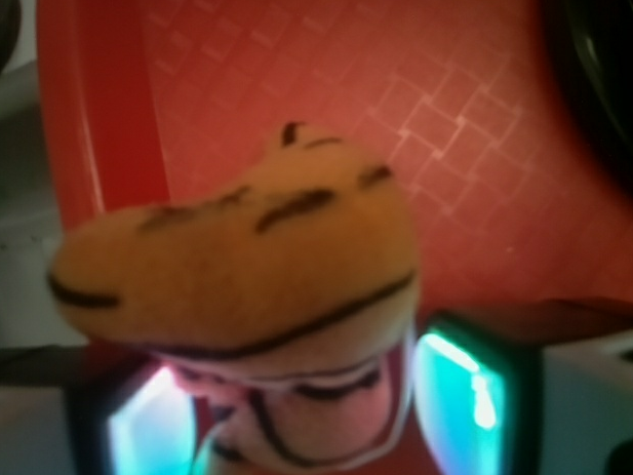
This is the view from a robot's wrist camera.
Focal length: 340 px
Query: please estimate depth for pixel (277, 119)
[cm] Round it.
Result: Its depth is about 7 cm.
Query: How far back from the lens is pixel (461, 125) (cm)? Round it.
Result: Close to 7 cm.
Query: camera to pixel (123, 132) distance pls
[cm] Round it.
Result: Roughly 7 cm.
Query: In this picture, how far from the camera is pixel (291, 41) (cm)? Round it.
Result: About 7 cm.
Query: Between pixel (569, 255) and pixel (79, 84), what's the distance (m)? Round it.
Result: Around 0.10 m, point to point.
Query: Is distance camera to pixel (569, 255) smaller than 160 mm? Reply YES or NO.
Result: YES
